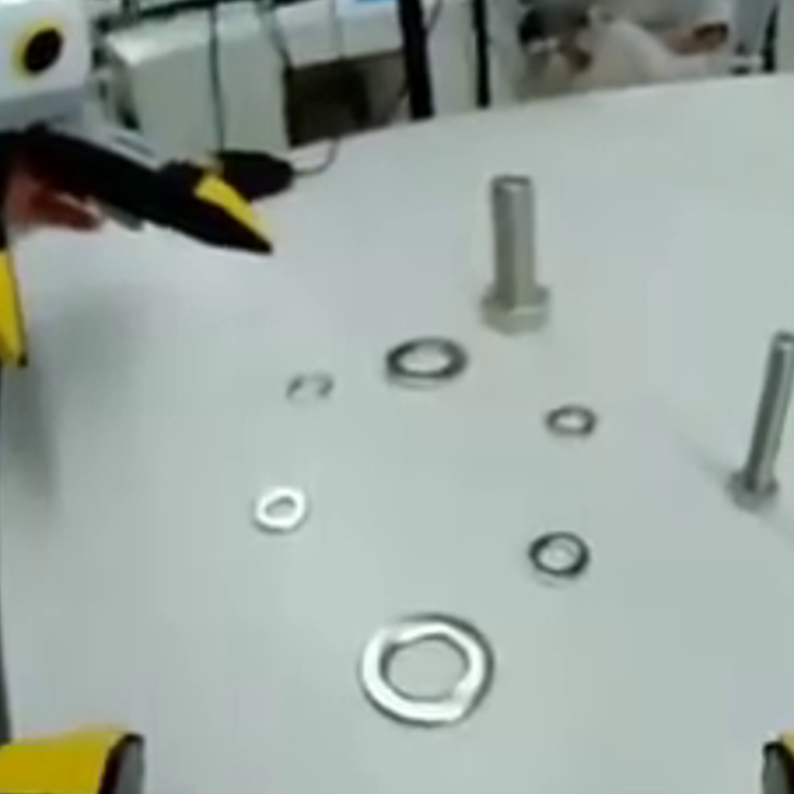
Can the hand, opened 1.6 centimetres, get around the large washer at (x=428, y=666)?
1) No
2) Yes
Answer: 1)
